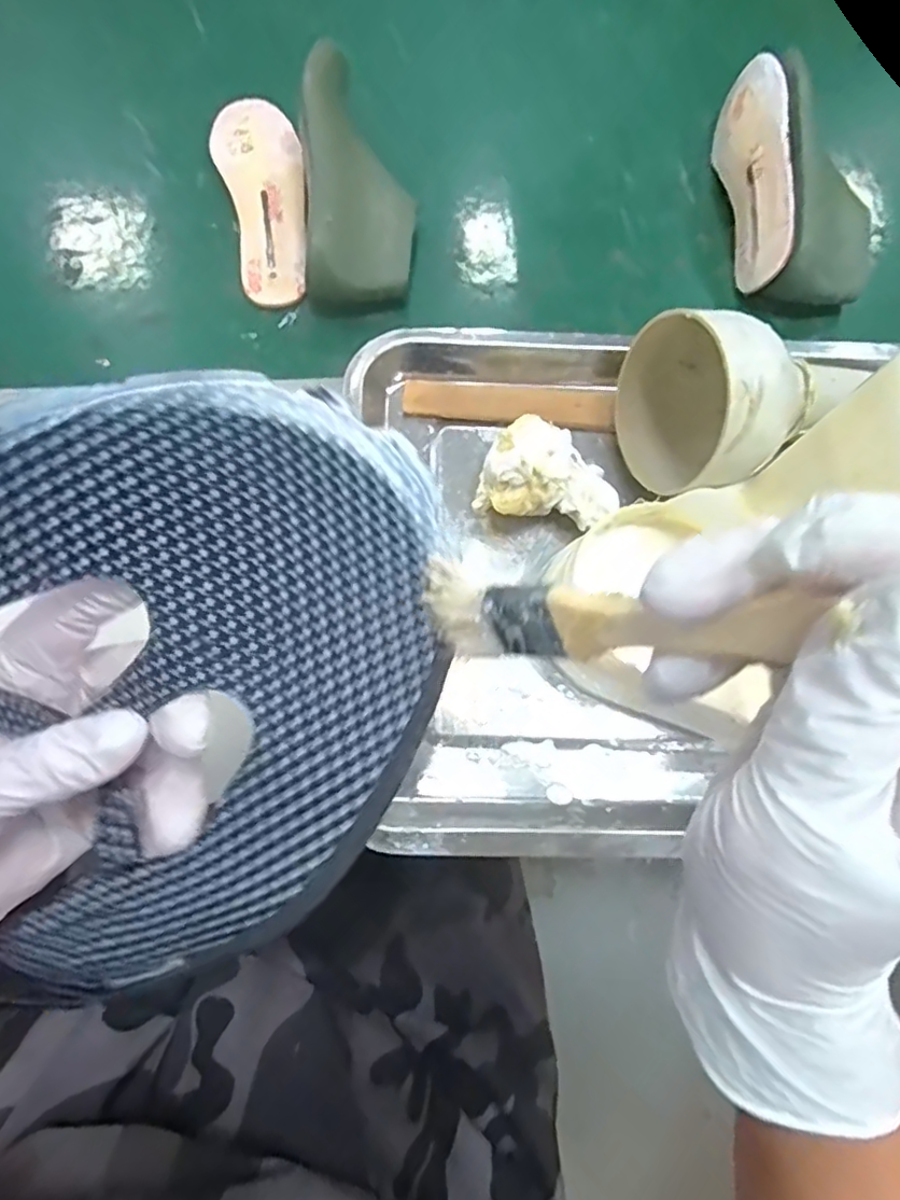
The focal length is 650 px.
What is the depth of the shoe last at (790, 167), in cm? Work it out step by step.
Edges: (767, 52), (817, 314)
Physical size ≈ 19.2 cm
Size in the image = sqrt((817 - 767)^2 + (314 - 52)^2) = 267 px
Depth = focal length * physical size / size in the image = 650 * 19.2 / 267 = 46.7 cm
